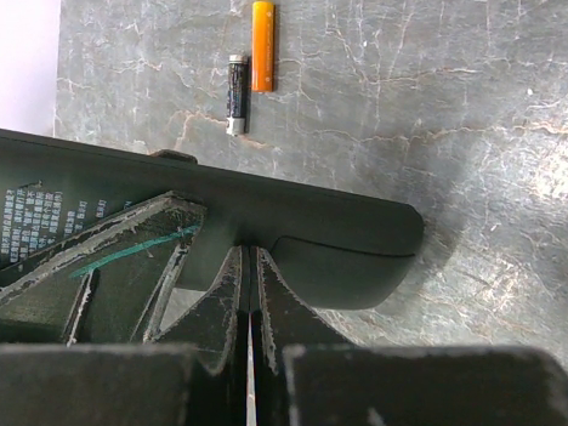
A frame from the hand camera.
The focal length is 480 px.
**Question:** Now determine: the point at (x=395, y=12) or the point at (x=271, y=232), which is farther from the camera?
A: the point at (x=395, y=12)
B: the point at (x=271, y=232)
**Answer:** A

**Question:** Work out how far the point at (x=388, y=293) is from the camera's viewpoint.
A: 367 millimeters
B: 187 millimeters
C: 95 millimeters
D: 723 millimeters
**Answer:** B

**Question:** Where along the depth axis is the point at (x=181, y=46), counting from the camera?
A: 599 millimeters
B: 423 millimeters
C: 298 millimeters
**Answer:** C

**Question:** Let me know how far beyond the point at (x=478, y=226) the point at (x=296, y=90) sits along the viewing direction.
A: 31 millimeters
B: 58 millimeters
**Answer:** B

**Question:** If I drew a straight line from the point at (x=388, y=293) to the point at (x=124, y=6), how long would it be?
A: 302 millimeters
B: 169 millimeters
**Answer:** A

